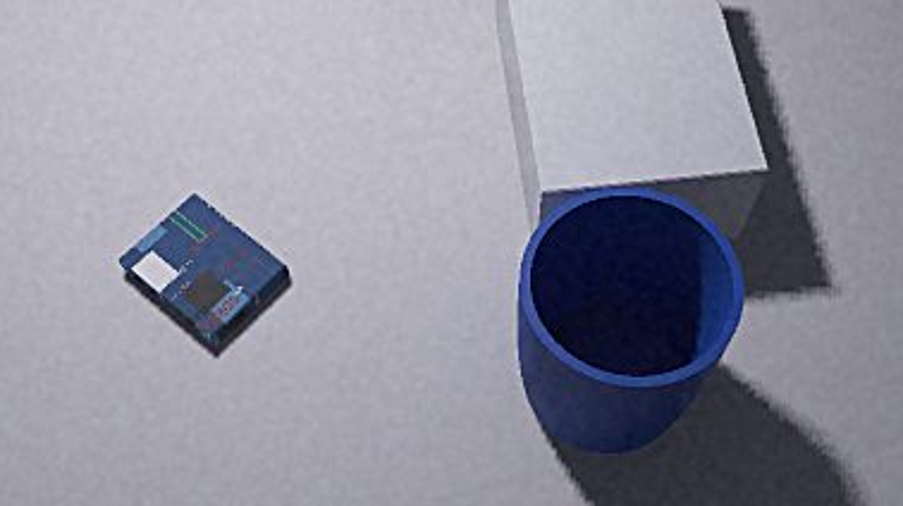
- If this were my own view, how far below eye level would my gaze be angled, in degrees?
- about 61°
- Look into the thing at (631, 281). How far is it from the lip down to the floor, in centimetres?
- about 8.2 centimeters
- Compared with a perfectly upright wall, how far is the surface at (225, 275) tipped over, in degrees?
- about 90°
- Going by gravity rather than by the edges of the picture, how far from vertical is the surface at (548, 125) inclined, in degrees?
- about 90°
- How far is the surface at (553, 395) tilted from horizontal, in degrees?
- about 88°
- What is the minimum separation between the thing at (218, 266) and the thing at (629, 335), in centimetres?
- about 10.7 centimeters
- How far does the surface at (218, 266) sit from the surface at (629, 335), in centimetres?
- about 17.8 centimeters
